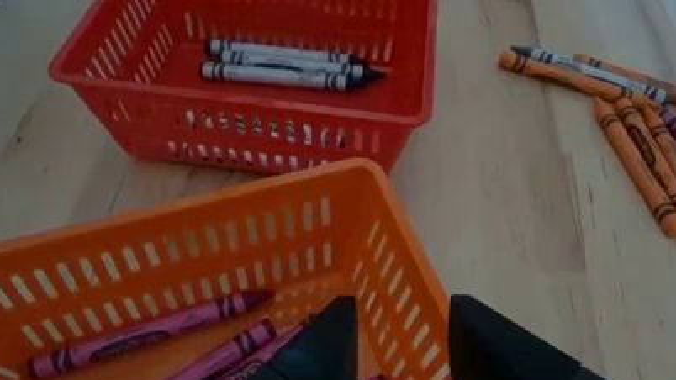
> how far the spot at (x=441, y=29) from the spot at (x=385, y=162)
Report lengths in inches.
5.7 inches
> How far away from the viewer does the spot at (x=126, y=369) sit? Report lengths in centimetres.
20.0 centimetres
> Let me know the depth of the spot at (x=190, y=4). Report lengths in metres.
0.308 metres
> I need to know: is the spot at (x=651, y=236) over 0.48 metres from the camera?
no
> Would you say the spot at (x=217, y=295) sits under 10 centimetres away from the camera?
no
